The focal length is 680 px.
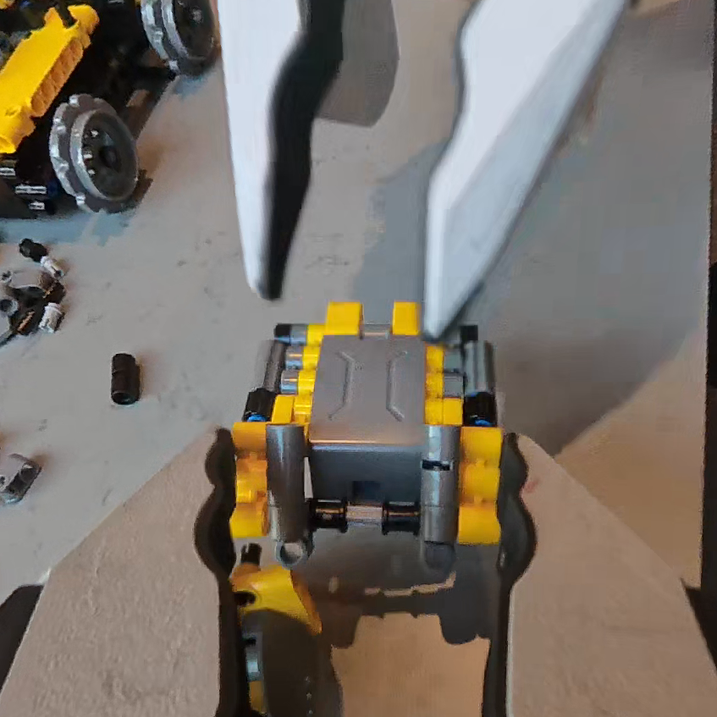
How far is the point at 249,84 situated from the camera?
0.149 m

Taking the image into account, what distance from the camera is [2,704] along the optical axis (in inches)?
2.72

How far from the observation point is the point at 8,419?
244mm

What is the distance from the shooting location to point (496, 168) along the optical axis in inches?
5.09

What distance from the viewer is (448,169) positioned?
0.131 m

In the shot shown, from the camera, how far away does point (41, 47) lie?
29.9 centimetres

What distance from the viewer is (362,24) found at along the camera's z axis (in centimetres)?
17.3

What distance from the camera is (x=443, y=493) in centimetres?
13.0

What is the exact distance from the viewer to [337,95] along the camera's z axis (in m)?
0.174
